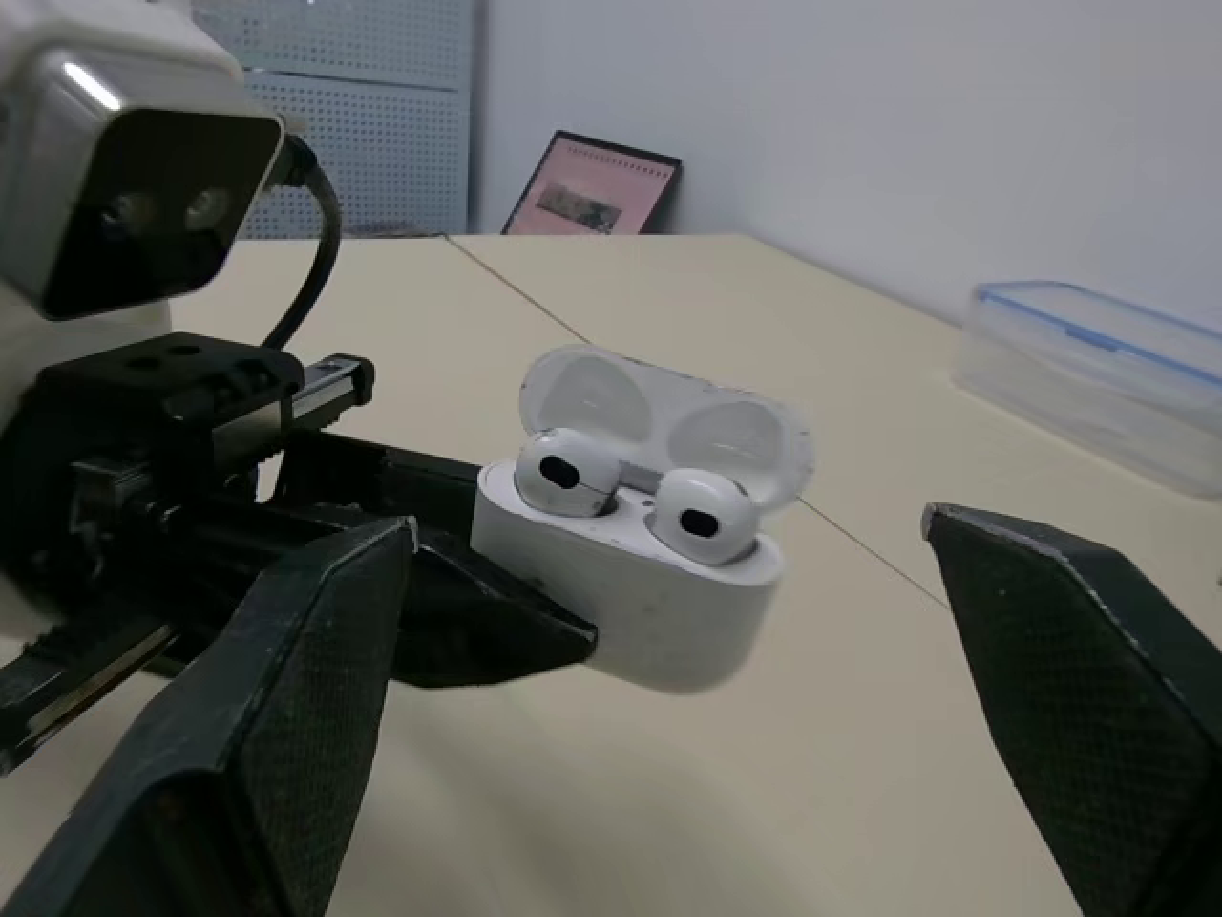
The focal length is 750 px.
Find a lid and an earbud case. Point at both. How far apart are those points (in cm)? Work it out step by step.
Lid: at (663, 419), depth: about 11.9 cm
Earbud case: at (676, 619), depth: about 11.5 cm
Gap across the image: about 3.1 cm
Depth gap = 11.9 - 11.5 = 0.4 cm
Total distance = sqrt(gap across the image^2 + depth gap^2) = sqrt(3.1^2 + 0.4^2) = 3.1 cm
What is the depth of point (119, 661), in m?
0.118
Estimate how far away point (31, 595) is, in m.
0.132
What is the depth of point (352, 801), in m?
0.079
